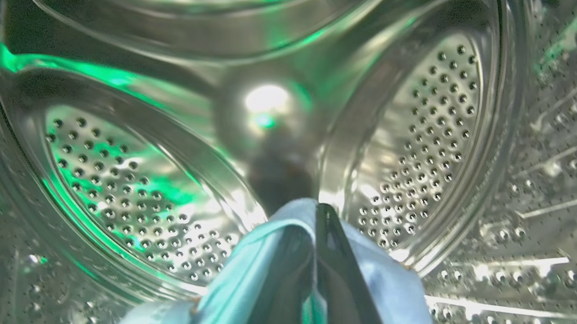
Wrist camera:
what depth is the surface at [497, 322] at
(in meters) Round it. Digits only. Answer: 0.24
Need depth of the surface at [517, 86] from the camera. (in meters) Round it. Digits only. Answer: 0.25
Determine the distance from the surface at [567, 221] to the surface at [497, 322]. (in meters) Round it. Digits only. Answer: 0.11
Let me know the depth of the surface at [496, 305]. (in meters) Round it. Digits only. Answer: 0.24
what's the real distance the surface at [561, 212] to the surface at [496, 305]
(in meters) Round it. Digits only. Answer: 0.10
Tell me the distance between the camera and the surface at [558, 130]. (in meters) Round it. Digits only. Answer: 0.22
